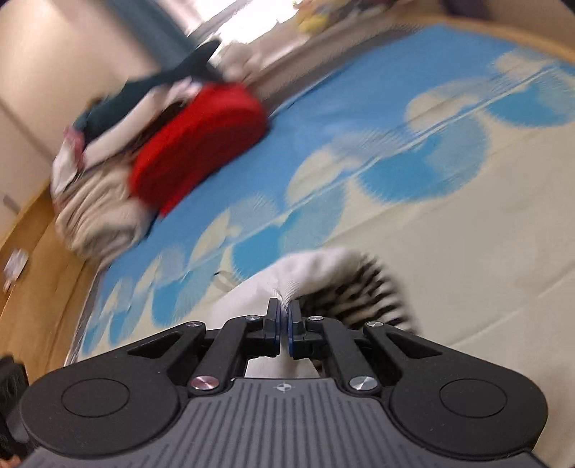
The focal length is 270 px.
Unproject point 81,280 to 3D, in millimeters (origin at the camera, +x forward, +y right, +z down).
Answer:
(1128, -1102, 208)

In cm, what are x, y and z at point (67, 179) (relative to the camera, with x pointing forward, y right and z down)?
(91.7, -102.1, -29.0)

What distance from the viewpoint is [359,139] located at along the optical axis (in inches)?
21.86

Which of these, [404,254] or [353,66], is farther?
[353,66]

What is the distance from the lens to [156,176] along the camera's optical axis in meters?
0.90

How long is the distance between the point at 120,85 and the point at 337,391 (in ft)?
5.24

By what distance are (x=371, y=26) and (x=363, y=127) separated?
96.0cm

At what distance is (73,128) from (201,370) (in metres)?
1.41

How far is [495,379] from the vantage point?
0.154 feet

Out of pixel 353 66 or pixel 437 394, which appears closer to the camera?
pixel 437 394

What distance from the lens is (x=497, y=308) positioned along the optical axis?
0.21m

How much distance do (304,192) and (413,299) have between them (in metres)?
0.34

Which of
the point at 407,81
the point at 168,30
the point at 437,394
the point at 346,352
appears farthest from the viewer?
the point at 168,30

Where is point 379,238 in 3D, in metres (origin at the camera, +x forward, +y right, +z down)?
(0.372, 0.135, -0.005)

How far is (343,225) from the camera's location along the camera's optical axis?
1.418 feet

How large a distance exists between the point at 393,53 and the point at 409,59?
0.13m

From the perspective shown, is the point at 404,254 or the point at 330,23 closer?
the point at 404,254

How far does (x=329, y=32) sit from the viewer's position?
1.02 meters

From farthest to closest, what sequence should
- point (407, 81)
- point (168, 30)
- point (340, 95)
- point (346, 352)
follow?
point (168, 30)
point (340, 95)
point (407, 81)
point (346, 352)

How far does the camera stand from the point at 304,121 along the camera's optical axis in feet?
2.57

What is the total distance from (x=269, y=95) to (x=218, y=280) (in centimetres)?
104.5

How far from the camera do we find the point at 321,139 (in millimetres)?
652

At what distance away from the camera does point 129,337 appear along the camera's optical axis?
632 mm
